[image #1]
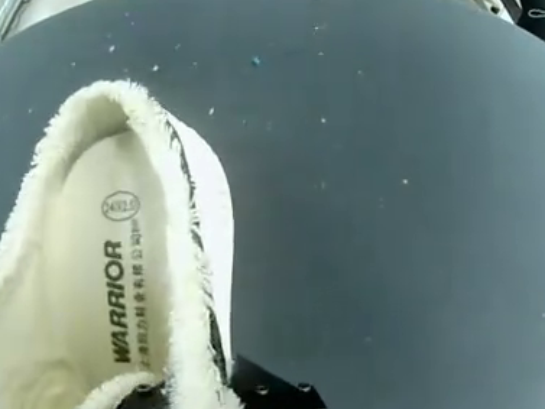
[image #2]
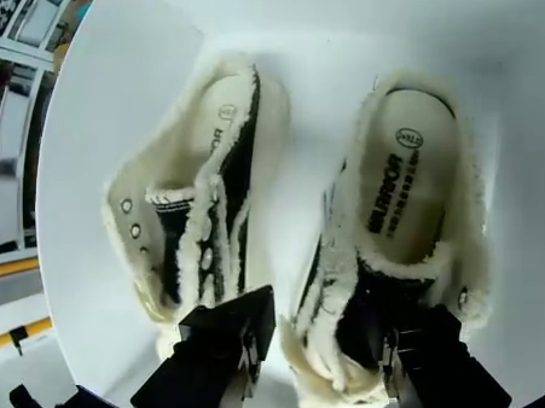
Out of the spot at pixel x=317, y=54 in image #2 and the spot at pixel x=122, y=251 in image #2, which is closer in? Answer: spot at pixel x=122, y=251 in image #2
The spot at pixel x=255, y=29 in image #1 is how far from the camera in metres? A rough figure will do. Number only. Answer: 0.15
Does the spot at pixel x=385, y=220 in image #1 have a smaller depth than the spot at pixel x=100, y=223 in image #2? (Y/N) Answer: Y
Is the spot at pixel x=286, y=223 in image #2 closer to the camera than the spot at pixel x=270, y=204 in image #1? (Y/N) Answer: N
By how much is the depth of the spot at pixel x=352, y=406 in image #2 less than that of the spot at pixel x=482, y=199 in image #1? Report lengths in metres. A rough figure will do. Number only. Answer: 0.02
